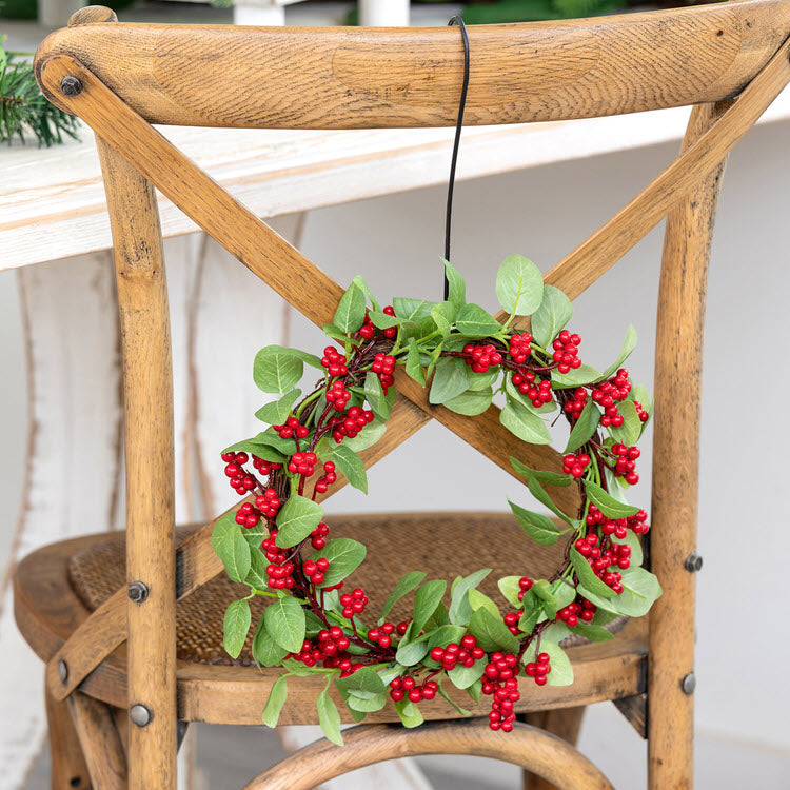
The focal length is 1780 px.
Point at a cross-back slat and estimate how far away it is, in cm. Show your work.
Pixel: (268, 253)
Edges: (44, 63), (571, 510)
Span in the image = √((571 − 44)² + (510 − 63)²) = 691 px
Real span ≈ 35.3 cm
Distance from the camera = focal length × real span ÷ span in the image = 1780 × 35.3 ÷ 691 = 90.9 cm
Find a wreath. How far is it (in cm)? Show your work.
Pixel: (355, 423)
Edges: (262, 714), (570, 305)
Span in the image = √((570 − 262)² + (714 − 305)²) = 512 px
Real span ≈ 27.7 cm
Distance from the camera = focal length × real span ÷ span in the image = 1780 × 27.7 ÷ 512 = 96.3 cm
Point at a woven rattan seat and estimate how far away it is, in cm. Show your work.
Pixel: (376, 572)
Edges: (85, 606), (561, 542)
Span in the image = √((561 − 85)² + (606 − 542)²) = 480 px
Real span ≈ 33.7 cm
Distance from the camera = focal length × real span ÷ span in the image = 1780 × 33.7 ÷ 480 = 125.0 cm
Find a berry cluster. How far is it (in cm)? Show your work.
Pixel: (501, 690)
Edges: (501, 653), (501, 729)
Span in the image = 729 − 653 = 76 px
Real span ≈ 4.2 cm
Distance from the camera = focal length × real span ÷ span in the image = 1780 × 4.2 ÷ 76 = 98.4 cm
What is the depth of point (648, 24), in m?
0.895
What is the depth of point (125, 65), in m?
0.867
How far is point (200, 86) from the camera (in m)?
0.866
